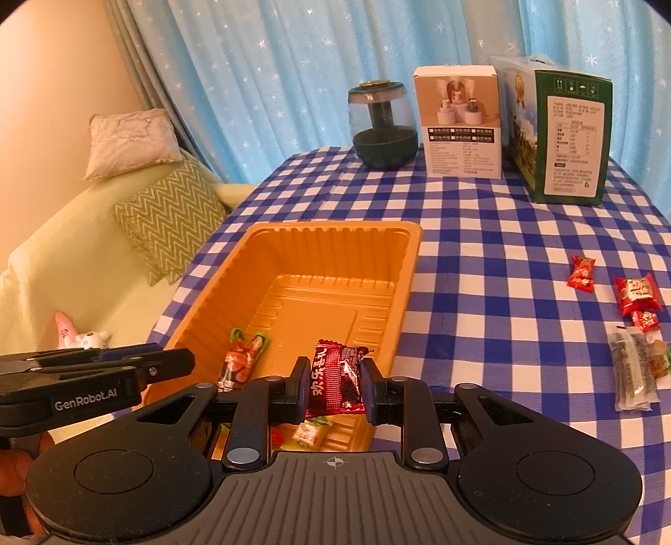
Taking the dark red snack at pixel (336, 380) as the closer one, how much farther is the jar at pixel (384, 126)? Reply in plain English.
by 38.6 cm

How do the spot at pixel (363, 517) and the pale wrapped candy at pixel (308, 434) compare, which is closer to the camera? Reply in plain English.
Pretty sure it's the spot at pixel (363, 517).

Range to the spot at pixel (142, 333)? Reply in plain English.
I'd estimate 91.8 cm.

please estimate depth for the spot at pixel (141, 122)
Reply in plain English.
About 103.8 cm.

